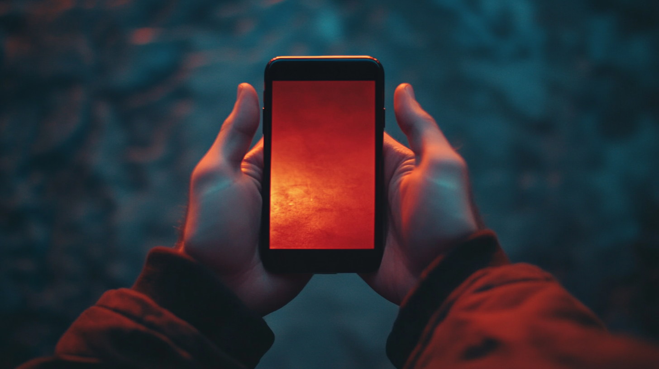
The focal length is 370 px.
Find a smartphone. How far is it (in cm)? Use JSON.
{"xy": [322, 165], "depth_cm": 23.2}
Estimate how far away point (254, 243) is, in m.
0.23
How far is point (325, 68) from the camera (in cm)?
22.9
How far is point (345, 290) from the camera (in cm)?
32.9
